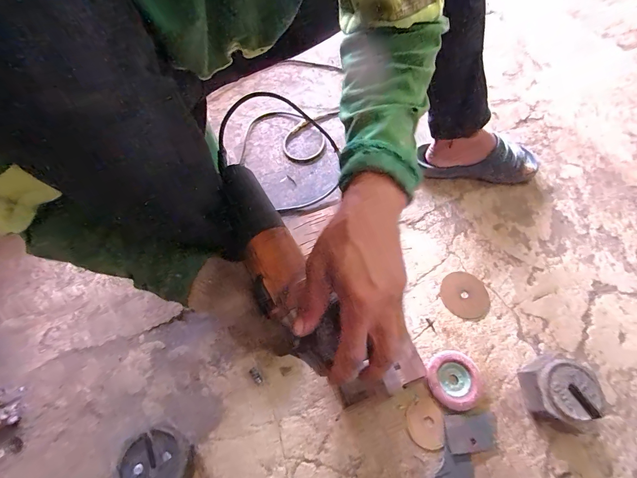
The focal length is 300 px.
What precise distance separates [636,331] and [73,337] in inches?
38.07

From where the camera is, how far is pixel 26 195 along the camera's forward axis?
251 millimetres

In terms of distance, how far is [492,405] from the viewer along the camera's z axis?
18.60 inches

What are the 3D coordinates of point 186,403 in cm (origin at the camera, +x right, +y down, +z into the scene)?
(-20.7, 25.8, 47.4)

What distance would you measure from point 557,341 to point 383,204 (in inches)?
19.36

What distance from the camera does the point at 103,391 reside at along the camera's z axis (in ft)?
1.588

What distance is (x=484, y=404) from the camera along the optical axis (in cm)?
47.3

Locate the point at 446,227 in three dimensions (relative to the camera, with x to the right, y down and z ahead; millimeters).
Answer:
(266, -23, 629)

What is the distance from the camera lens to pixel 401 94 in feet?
0.880

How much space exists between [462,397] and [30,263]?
2.641 feet

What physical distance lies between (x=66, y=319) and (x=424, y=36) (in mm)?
683

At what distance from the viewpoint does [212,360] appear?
50.8 centimetres

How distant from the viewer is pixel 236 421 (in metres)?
0.468

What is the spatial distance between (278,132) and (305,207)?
229 mm

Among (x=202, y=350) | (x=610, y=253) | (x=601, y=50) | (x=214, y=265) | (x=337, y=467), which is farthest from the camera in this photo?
(x=601, y=50)

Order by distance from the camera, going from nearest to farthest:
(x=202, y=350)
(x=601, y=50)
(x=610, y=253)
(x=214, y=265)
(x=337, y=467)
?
(x=214, y=265), (x=337, y=467), (x=202, y=350), (x=610, y=253), (x=601, y=50)

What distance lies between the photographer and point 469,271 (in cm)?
58.1

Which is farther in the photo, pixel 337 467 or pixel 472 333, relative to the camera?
pixel 472 333

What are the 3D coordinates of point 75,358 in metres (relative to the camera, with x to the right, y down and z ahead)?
(-0.409, 0.201, 0.511)

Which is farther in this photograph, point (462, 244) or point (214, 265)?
point (462, 244)

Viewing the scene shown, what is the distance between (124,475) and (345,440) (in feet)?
1.023

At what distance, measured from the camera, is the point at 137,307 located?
540 millimetres

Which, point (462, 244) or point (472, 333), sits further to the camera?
point (462, 244)
